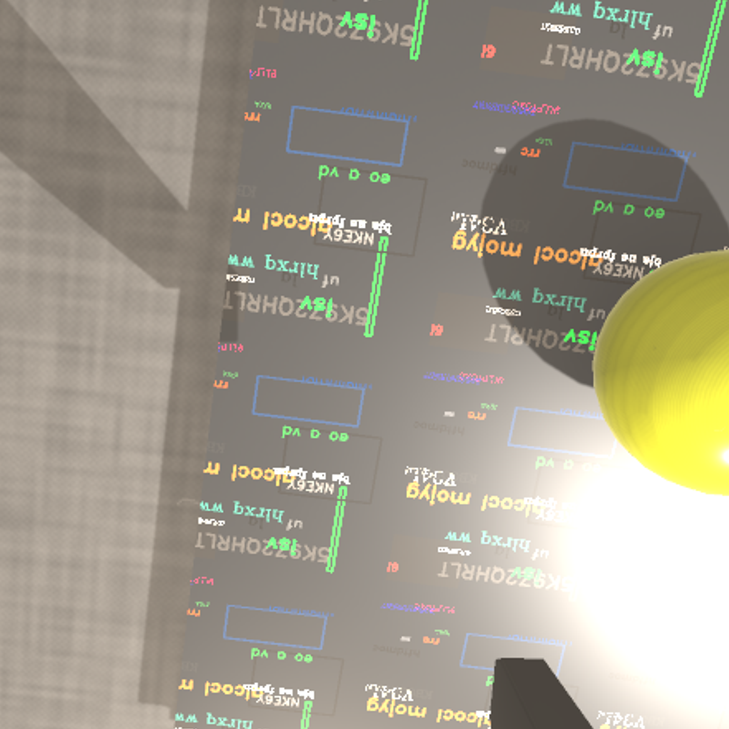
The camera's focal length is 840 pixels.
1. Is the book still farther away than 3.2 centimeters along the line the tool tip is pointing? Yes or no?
Yes.
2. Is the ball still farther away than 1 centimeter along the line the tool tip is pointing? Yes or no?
Yes.
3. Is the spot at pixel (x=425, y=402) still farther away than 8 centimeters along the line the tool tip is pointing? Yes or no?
No.
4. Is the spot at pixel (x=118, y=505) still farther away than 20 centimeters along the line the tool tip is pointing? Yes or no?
No.
